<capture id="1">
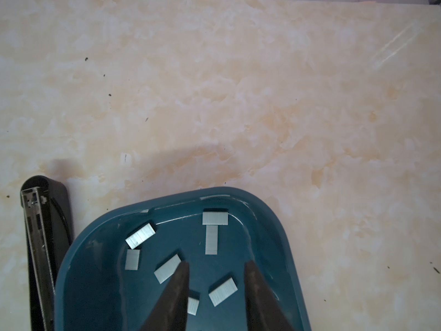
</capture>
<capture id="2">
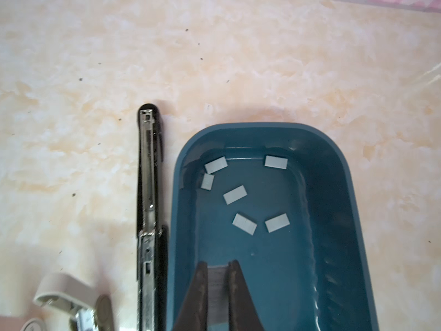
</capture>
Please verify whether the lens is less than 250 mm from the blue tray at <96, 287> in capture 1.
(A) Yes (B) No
A

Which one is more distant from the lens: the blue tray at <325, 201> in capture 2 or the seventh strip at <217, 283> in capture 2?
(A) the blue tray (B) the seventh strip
A

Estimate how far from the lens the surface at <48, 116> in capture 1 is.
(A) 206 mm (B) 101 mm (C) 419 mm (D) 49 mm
A

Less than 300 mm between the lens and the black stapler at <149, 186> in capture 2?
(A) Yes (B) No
A

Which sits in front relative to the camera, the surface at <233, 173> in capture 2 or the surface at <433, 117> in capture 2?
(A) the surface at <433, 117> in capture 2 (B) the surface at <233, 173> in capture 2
B

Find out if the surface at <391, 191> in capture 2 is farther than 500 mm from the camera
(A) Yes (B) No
B

